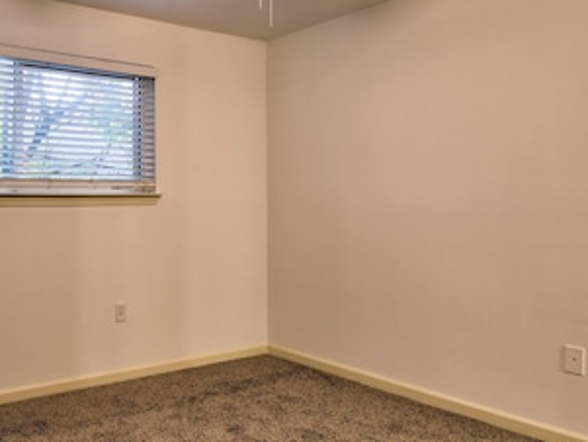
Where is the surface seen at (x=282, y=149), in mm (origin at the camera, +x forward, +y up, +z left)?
(4124, 508, 108)

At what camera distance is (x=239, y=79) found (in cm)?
405

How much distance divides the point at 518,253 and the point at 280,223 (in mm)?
1584

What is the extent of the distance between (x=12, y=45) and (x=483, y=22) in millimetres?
2456

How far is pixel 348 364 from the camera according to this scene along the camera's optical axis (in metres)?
3.77

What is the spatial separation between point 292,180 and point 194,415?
1774 mm

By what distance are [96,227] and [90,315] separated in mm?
523

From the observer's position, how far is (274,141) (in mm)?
4173

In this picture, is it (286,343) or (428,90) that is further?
(286,343)

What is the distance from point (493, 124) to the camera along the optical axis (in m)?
3.13

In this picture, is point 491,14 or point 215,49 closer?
point 491,14

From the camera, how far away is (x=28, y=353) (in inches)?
117

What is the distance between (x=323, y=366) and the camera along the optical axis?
12.8 feet

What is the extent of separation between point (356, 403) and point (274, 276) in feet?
3.86

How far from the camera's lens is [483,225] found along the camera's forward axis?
125 inches

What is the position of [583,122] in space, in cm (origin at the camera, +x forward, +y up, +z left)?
(286, 44, -123)

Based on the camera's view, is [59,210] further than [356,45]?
No

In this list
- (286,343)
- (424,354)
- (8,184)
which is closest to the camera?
(8,184)

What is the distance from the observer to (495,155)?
10.3 ft

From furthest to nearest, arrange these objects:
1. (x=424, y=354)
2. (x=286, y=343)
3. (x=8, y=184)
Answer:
(x=286, y=343), (x=424, y=354), (x=8, y=184)

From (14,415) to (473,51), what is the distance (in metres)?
2.99

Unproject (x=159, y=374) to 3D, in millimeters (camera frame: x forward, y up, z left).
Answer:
(3571, -971, 862)

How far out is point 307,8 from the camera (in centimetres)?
353
